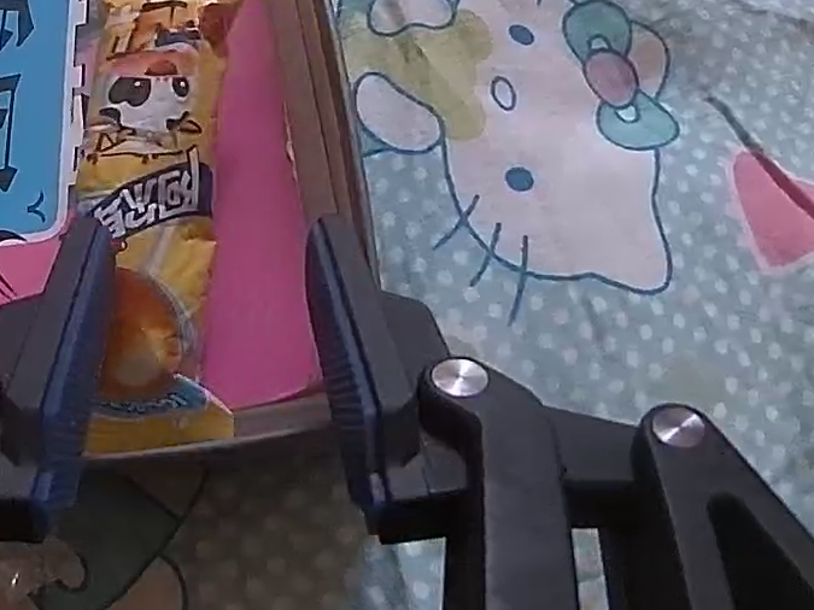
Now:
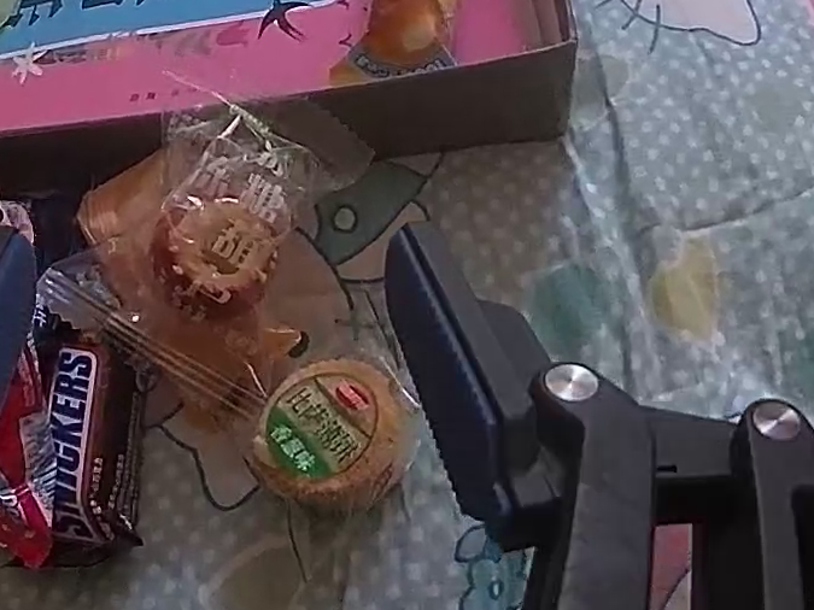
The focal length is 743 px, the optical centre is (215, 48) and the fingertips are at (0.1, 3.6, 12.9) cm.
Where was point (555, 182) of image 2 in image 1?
[361, 534]
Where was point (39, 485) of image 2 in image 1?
out of view
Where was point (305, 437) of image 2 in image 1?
out of view
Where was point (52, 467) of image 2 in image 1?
out of view
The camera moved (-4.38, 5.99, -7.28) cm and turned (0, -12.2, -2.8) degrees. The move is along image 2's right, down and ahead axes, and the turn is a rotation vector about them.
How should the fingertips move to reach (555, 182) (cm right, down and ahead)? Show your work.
Same point in image 1: (361, 534)
Lens distortion: too large to triangulate
Depth by eye ≈ 18.5 cm
Right of the camera ≈ 9.3 cm
Down from the camera ≈ 3.7 cm
Offset = (right, down, depth) - fingertips = (9.3, 3.7, 18.5) - (0.1, 3.6, 12.9) = (9.2, 0.1, 5.6) cm
Between the fingers? no
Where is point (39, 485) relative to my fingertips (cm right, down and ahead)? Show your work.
Same point in image 1: out of view, so can't triangulate
Depth by eye ≈ 15.6 cm
Right of the camera ≈ -4.3 cm
Down from the camera ≈ 10.7 cm
Offset = (right, down, depth) - fingertips = (-4.3, 10.7, 15.6) - (0.1, 3.6, 12.9) = (-4.4, 7.1, 2.7) cm
Between the fingers? no
